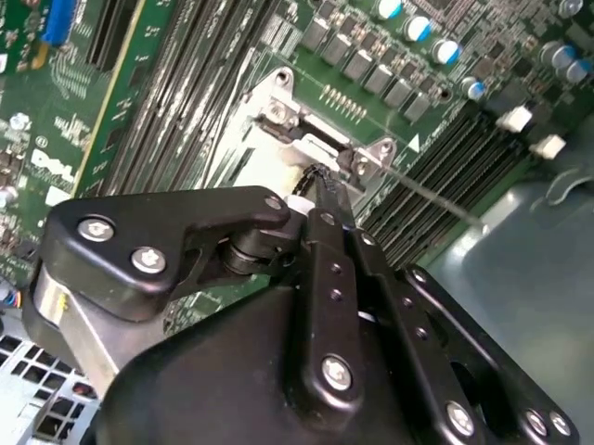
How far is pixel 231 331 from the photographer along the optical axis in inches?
2.82

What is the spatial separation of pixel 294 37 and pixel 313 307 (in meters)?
0.116

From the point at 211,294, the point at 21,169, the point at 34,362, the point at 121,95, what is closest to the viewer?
the point at 121,95

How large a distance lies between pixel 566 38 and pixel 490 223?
85mm

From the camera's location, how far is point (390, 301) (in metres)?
0.095

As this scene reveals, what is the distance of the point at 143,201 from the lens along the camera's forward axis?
0.287 ft

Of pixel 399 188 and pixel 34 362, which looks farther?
pixel 34 362

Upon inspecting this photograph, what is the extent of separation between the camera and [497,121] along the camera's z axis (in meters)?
0.149

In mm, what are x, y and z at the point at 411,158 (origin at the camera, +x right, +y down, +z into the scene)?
(54, -28, 172)

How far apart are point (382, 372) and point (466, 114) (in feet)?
0.397

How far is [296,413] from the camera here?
0.063 metres

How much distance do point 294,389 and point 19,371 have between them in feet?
0.892

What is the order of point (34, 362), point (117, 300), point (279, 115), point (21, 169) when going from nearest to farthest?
point (117, 300), point (279, 115), point (21, 169), point (34, 362)

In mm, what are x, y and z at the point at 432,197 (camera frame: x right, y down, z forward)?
(67, -11, 180)

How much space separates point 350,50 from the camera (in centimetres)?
14.8

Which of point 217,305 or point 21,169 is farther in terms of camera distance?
point 217,305

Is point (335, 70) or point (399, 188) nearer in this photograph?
point (335, 70)

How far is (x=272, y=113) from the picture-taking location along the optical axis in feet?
0.524

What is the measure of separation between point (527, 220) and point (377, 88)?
9.2cm

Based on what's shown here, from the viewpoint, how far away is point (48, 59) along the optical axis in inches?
6.14

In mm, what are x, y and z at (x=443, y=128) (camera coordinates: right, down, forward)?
(66, -41, 164)

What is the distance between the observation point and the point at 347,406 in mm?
60

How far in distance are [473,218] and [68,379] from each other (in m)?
0.287
